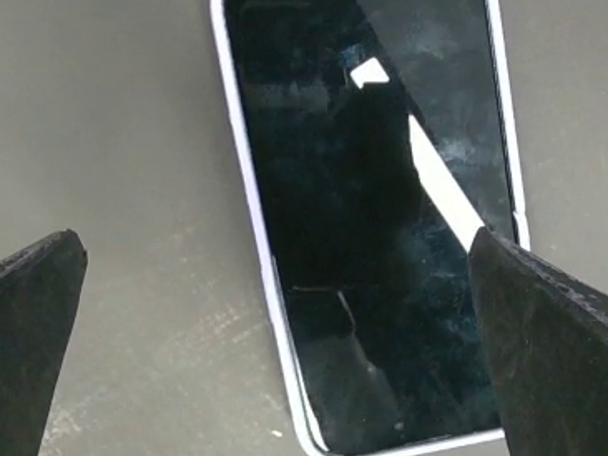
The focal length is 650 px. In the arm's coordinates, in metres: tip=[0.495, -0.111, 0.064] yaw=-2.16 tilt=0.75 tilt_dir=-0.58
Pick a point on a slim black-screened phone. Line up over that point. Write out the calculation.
Slim black-screened phone: at (367, 192)
Going straight down, the gripper lands at: (278, 212)
Offset right in the image ≈ 0.026 m
Offset up in the image ≈ 0.006 m
Image right, in the arm's axes = (cos(yaw), sin(yaw)) = (cos(-2.16), sin(-2.16)) = (-0.556, -0.831)
Image up, in the arm's axes = (-sin(yaw), cos(yaw)) = (0.831, -0.556)
Move = offset right * image right + offset up * image up = 0.026 * (-0.556, -0.831) + 0.006 * (0.831, -0.556) = (-0.009, -0.025) m
Target = tip + move = (0.495, -0.111) + (-0.009, -0.025) = (0.486, -0.136) m
Distance to move = sqrt((-0.009)^2 + (-0.025)^2) = 0.027 m
Lined up to begin with (within 0.02 m)? 0.027 >= 0.02, so no
